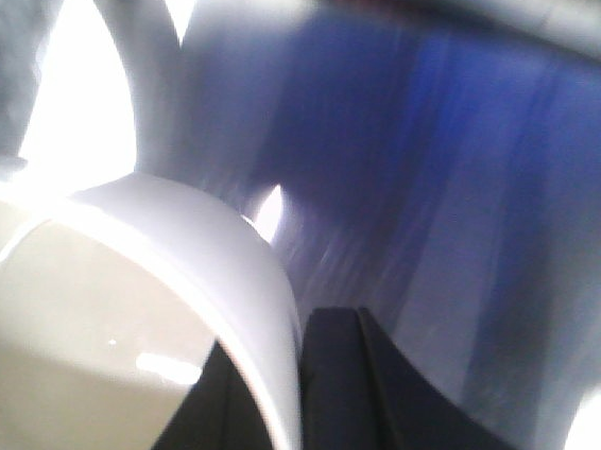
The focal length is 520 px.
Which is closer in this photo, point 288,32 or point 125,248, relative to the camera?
point 125,248

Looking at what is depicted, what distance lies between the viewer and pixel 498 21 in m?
0.361

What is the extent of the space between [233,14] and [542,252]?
269 millimetres

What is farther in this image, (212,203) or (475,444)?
(212,203)

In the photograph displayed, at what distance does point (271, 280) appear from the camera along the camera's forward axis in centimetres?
11.4

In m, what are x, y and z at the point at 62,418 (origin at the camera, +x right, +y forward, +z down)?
(-0.066, 0.148, 0.053)

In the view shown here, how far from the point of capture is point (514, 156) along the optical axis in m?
0.353

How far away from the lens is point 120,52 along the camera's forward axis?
1.273 feet

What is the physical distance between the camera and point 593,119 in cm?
35.5

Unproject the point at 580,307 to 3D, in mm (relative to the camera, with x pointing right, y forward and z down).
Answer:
(164, 316, 48)

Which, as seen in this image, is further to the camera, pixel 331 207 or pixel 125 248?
pixel 331 207

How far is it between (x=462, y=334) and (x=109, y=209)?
0.274 m

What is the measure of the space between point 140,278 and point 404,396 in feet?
0.278

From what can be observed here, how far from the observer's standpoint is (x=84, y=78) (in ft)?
1.270

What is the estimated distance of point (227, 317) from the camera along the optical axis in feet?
0.277

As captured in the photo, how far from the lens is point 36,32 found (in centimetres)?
36.4

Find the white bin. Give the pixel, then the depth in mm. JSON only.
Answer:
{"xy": [92, 339], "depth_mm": 147}
